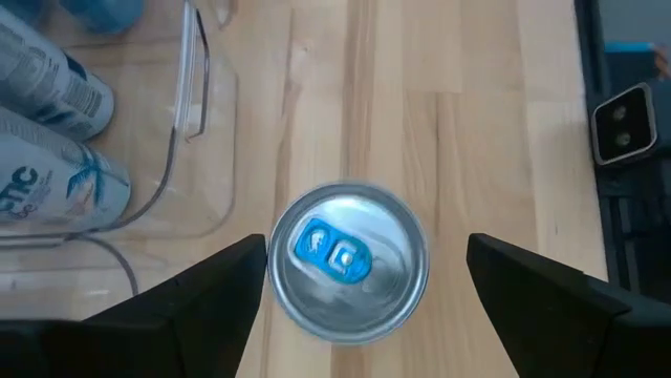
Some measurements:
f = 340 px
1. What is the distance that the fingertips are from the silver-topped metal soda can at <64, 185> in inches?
7
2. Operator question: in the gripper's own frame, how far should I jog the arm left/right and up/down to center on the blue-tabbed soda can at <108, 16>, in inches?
8 left / 4 up
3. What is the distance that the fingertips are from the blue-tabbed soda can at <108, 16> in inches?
12
